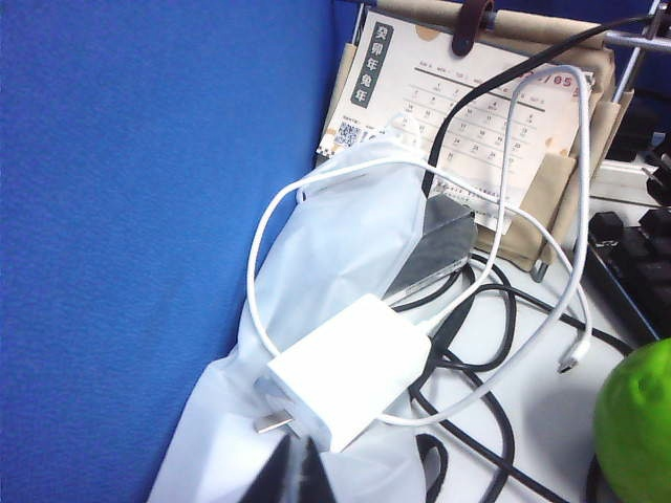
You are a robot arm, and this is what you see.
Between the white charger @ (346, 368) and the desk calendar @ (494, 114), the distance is 21.2 centimetres.
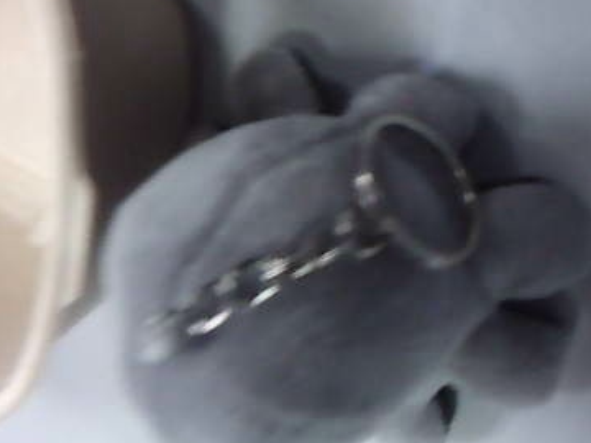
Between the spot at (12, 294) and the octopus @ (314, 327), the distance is 11.6 centimetres.
